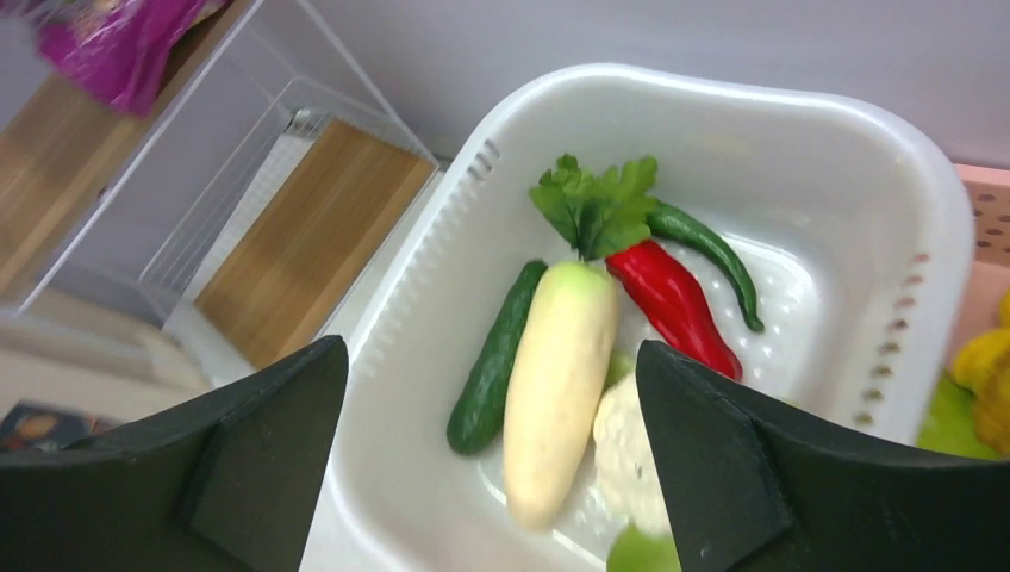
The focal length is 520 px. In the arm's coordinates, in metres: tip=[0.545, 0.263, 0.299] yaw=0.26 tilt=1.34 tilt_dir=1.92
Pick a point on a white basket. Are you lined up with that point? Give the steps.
White basket: pixel (818, 181)
Going straight down, the gripper lands at: (615, 448)
Error right in the picture ≈ 0.146 m
Error up in the picture ≈ 0.147 m
Picture right, in the arm's axes = (cos(yaw), sin(yaw)) = (cos(0.26), sin(0.26)) = (0.966, 0.257)
Picture up, in the arm's axes = (-sin(yaw), cos(yaw)) = (-0.257, 0.966)
Move = error right × picture right + error up × picture up = 0.146 × (0.966, 0.257) + 0.147 × (-0.257, 0.966) = (0.103, 0.180) m
Target = tip + move = (0.545, 0.263) + (0.103, 0.180) = (0.648, 0.443) m
Distance to move = √(0.103² + 0.180²) = 0.207 m
Lined up (within 0.02 m)? 0.207 ≥ 0.02, so no
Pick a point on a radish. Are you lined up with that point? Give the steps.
Radish: pixel (594, 207)
Going straight down, the gripper lands at: (615, 448)
Error right in the picture ≈ 0.003 m
Error up in the picture ≈ 0.178 m
Picture right, in the arm's axes = (cos(yaw), sin(yaw)) = (cos(0.26), sin(0.26)) = (0.966, 0.257)
Picture up, in the arm's axes = (-sin(yaw), cos(yaw)) = (-0.257, 0.966)
Move = error right × picture right + error up × picture up = 0.003 × (0.966, 0.257) + 0.178 × (-0.257, 0.966) = (-0.043, 0.173) m
Target = tip + move = (0.545, 0.263) + (-0.043, 0.173) = (0.502, 0.436) m
Distance to move = √((-0.043)² + 0.173²) = 0.178 m
Lined up (within 0.02 m)? 0.178 ≥ 0.02, so no
